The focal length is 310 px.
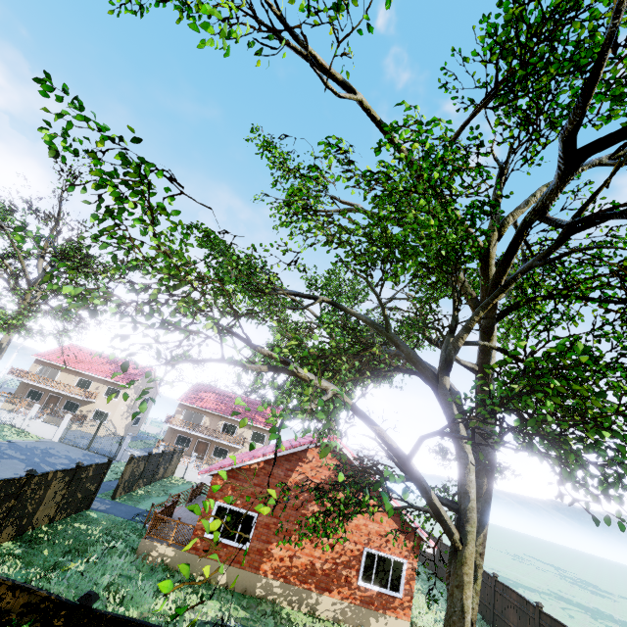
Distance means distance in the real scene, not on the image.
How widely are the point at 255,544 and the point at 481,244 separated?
15900 mm

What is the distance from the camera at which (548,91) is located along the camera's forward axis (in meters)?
11.0

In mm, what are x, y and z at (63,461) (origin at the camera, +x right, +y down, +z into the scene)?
(-19424, 11518, 24328)

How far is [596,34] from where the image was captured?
834cm

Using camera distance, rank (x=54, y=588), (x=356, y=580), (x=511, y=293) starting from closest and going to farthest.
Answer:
(x=54, y=588) < (x=356, y=580) < (x=511, y=293)

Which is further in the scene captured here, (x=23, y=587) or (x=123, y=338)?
(x=23, y=587)

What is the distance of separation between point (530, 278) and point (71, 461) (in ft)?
113

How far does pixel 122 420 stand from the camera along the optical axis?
43250 millimetres

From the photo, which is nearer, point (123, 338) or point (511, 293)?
point (123, 338)

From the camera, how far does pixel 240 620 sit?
11.4 m

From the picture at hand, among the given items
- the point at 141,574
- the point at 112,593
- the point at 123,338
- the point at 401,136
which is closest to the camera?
the point at 123,338

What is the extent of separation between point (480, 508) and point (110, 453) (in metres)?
35.2

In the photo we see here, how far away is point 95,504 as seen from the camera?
1781cm

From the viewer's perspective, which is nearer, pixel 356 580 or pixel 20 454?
pixel 356 580

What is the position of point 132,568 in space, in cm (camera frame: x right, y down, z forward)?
(-723, 1021, 1254)

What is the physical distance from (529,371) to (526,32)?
10.7 m

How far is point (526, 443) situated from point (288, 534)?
43.8 ft

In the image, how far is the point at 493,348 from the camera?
23.7 ft

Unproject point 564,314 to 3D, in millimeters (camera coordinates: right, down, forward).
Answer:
(14153, 83, 17656)

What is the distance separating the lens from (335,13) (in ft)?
28.4

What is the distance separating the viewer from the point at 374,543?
1424 cm

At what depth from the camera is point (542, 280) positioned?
717 cm

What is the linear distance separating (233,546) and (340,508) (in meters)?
8.85
